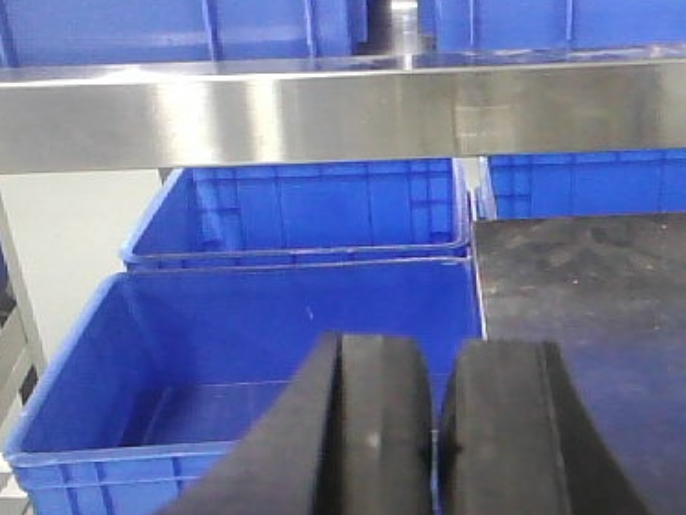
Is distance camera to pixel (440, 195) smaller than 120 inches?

yes

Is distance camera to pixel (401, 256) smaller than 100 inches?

yes

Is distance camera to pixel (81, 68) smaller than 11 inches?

no

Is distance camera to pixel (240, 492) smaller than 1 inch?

no

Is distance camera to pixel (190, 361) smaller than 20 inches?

no

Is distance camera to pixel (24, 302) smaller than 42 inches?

no

